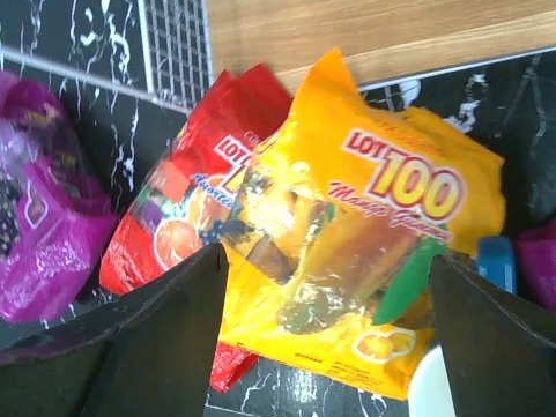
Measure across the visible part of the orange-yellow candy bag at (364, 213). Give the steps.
Actual span: about 16.7 cm
Edges: (281, 360), (424, 109)
Span in pixels = sqrt((424 - 281)^2 + (360 - 109)^2) = 289 px
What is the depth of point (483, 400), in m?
0.10
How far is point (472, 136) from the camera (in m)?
0.30
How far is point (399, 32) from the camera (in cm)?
29.8
